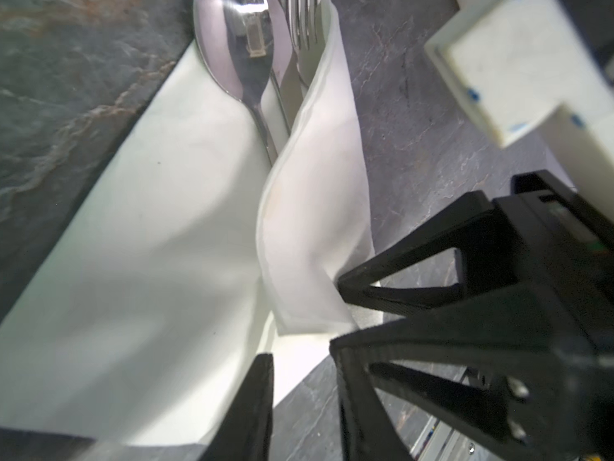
- Because of the white paper napkin @ (137,267), which side of the frame is the risky lane, left or right? Format: JSON
- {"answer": "left"}
- Sorting the image centre and the white paper napkin @ (137,267) by x ascending, which comes first, the object or the centre? Format: JSON
- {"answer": "the object"}
